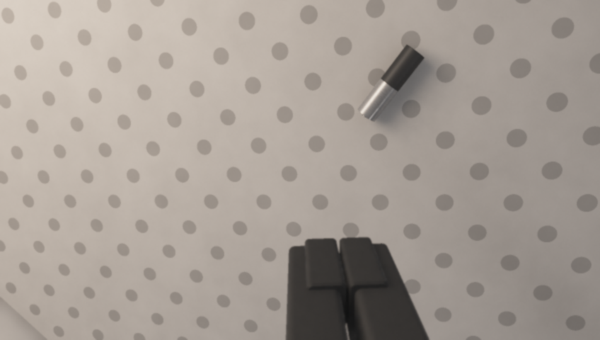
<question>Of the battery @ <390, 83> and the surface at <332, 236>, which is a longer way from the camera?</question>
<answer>The surface at <332, 236> lies farther out.</answer>
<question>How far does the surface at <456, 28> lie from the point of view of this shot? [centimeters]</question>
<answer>It's 33.3 centimeters away.</answer>
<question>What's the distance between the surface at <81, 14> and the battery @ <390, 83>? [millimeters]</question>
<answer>302 millimeters or so.</answer>
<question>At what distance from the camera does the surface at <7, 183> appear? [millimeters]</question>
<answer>471 millimeters or so.</answer>
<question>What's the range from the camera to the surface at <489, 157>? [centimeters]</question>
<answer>Looks like 35.1 centimeters.</answer>
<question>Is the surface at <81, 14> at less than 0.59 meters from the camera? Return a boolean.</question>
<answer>true</answer>
